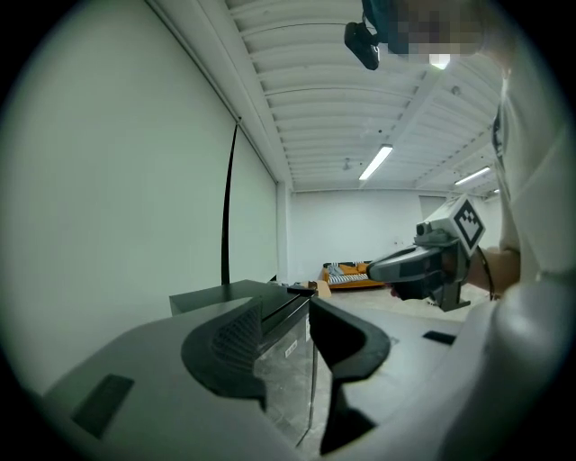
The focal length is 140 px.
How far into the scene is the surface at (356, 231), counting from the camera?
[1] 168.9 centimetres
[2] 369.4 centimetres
2
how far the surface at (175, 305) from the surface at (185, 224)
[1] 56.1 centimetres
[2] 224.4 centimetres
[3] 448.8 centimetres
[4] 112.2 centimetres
1
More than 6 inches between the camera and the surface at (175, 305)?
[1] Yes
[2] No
1
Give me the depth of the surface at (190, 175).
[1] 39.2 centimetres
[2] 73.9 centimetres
2
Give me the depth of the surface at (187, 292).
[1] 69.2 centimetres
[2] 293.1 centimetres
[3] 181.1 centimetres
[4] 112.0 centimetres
1
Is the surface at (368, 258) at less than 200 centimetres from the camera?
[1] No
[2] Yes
1
